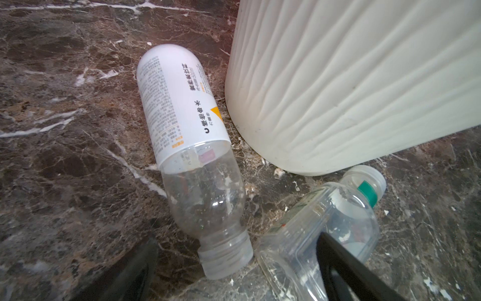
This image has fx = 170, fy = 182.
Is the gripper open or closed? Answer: It is open.
Find the distance between the white-labelled bottle at x=182, y=104 and the camera. Roughly is fine. Answer: 0.13 m.
How much do I need to move up or down, in my own frame, to center the gripper on the white-labelled bottle at x=182, y=104? Roughly is fine. Answer: 0.05 m up.
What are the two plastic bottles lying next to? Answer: The bottles are lying next to a white ribbed container.
Identify whether the white-labelled bottle at x=182, y=104 is left or right of the gripper in the image. Answer: Left.
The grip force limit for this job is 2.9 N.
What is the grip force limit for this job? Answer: 2.9 N
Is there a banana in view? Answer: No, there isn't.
